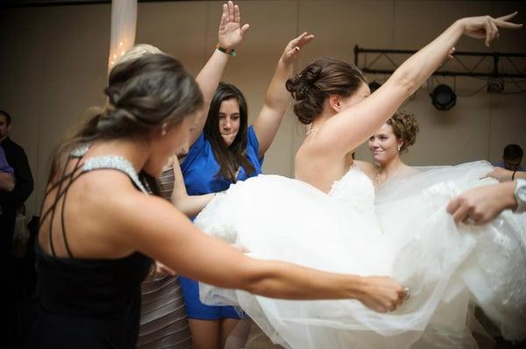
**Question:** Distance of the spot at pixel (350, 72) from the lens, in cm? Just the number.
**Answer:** 245.7

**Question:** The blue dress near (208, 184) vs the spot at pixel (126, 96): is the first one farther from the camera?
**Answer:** Yep

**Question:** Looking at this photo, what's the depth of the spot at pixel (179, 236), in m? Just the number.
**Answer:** 1.740

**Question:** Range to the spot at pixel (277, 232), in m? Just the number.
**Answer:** 2.076

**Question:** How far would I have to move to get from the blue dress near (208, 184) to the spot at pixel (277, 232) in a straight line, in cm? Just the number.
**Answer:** 77.0

